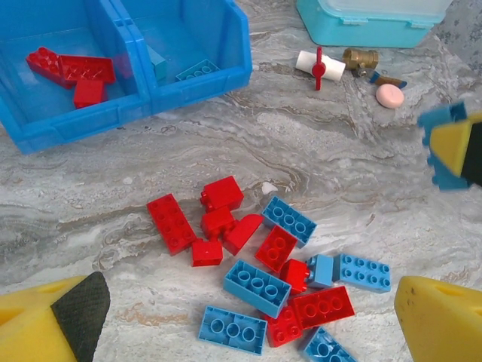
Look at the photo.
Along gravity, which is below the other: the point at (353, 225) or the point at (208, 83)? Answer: The point at (353, 225)
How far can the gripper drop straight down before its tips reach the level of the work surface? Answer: 24.4 centimeters
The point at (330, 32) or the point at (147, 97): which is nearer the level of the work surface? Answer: The point at (330, 32)
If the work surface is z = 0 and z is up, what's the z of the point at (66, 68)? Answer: 2.5 centimeters
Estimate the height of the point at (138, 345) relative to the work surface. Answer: 0.0 centimeters
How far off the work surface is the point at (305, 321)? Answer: 1.8 centimeters
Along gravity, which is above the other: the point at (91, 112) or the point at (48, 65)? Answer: The point at (91, 112)
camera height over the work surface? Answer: 34.0 centimeters
